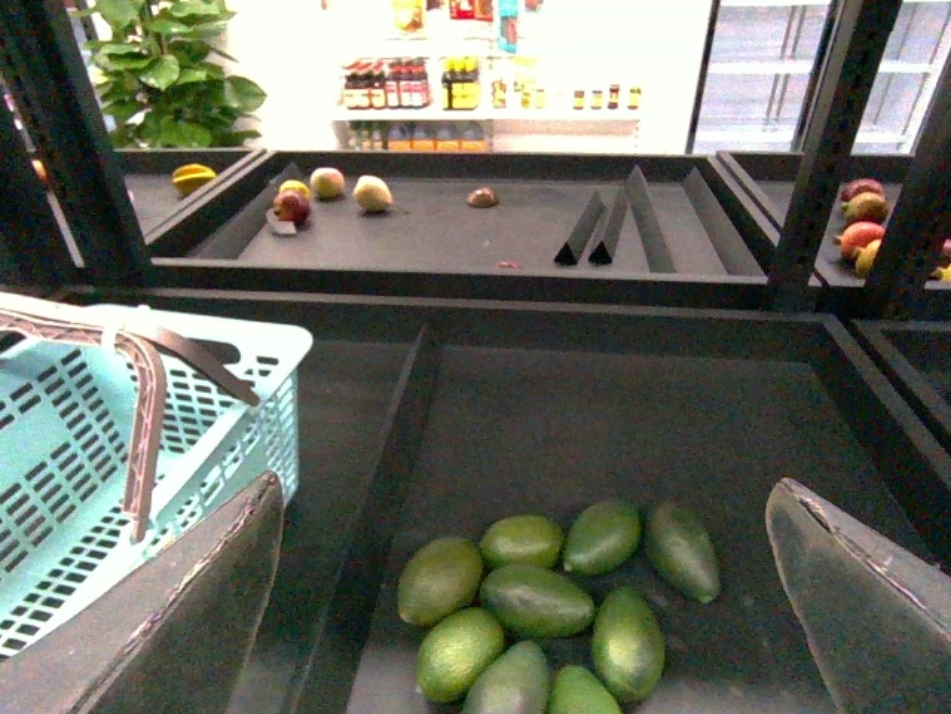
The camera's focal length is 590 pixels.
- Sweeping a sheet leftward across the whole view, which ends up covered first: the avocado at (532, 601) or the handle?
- The avocado
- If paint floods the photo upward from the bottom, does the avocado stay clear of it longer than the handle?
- No
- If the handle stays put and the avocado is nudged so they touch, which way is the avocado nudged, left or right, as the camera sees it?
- Left
